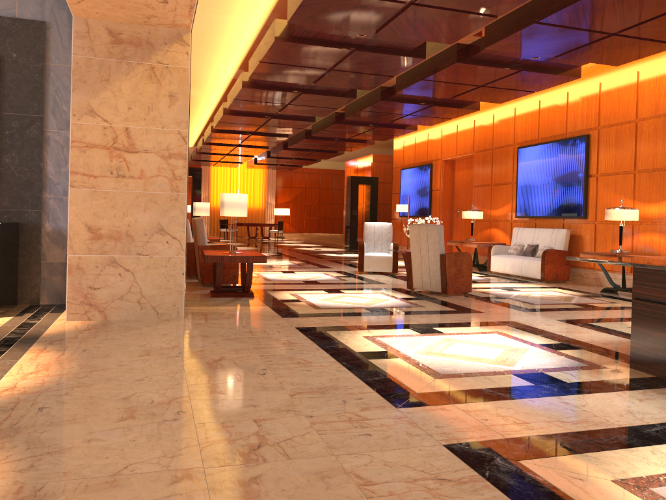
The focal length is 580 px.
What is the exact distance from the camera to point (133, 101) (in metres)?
5.33

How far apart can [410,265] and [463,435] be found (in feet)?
17.8

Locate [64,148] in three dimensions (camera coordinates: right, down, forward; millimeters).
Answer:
(-2860, -832, 6144)

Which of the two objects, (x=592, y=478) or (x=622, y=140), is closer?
(x=592, y=478)

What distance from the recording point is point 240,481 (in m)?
2.14

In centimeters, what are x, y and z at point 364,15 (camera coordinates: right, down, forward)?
(35, -237, 645)

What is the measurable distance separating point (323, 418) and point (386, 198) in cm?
1929

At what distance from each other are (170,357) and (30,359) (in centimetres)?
89

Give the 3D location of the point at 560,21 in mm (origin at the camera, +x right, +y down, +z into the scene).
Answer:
(2557, -2306, 6464)

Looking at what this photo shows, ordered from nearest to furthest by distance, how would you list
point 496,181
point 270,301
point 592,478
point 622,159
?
point 592,478, point 270,301, point 622,159, point 496,181

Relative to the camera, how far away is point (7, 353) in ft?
13.0

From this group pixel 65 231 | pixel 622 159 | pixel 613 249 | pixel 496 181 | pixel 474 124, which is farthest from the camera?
pixel 474 124

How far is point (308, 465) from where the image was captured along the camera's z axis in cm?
230

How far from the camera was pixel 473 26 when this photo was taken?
672 cm

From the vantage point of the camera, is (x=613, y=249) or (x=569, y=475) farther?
(x=613, y=249)

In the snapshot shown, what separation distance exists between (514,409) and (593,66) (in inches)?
338

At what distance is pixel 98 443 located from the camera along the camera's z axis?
245cm

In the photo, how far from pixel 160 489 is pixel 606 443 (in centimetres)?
195

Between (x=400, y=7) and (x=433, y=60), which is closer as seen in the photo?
(x=400, y=7)

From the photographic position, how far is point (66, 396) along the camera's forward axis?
10.0 ft

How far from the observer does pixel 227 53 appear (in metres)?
11.3

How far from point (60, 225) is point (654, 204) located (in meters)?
8.12

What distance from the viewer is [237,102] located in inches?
455
